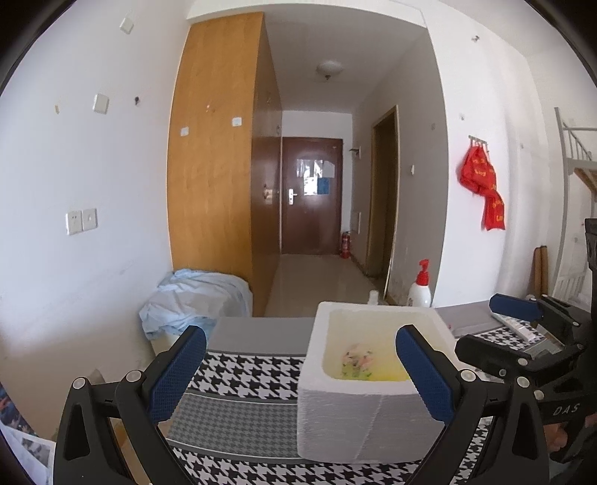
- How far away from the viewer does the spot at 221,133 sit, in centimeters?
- It's about 121cm away.
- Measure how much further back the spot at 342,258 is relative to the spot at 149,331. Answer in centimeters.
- by 293cm
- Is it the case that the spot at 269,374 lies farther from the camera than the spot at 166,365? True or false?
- True.
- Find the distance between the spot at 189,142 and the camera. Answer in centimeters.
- About 121cm from the camera.
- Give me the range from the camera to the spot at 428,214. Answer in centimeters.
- Its depth is about 152cm.
